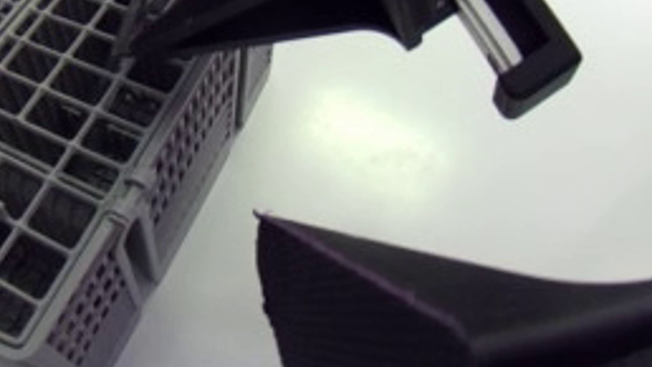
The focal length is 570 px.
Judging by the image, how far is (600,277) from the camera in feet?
1.02

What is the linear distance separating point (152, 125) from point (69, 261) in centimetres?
5.0

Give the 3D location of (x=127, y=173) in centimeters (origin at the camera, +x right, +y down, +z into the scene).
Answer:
(-5.8, -0.2, 16.1)

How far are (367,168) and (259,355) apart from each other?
0.12 metres

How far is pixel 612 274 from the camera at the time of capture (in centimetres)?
31.3

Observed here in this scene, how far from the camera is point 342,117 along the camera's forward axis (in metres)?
0.33

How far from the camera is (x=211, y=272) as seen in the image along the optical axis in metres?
0.28

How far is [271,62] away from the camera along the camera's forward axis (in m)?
0.32

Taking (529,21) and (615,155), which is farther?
(615,155)

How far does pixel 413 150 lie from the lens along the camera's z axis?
0.33 m

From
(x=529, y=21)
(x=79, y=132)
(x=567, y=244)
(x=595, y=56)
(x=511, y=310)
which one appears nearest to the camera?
(x=511, y=310)

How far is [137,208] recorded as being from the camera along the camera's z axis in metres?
0.18

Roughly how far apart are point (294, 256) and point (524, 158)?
0.920ft

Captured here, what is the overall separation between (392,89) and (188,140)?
16.6 cm

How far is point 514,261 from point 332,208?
0.354ft

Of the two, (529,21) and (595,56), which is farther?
(595,56)

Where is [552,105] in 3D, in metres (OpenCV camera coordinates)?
(0.155, -0.045, 0.365)

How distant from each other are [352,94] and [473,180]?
0.09m

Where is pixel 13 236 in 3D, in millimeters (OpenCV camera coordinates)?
(-87, 18, 146)

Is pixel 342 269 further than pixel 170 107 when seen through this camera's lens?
No

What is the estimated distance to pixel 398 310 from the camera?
6.0cm

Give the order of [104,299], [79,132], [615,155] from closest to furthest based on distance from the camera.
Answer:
[79,132], [104,299], [615,155]

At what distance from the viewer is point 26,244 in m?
0.15
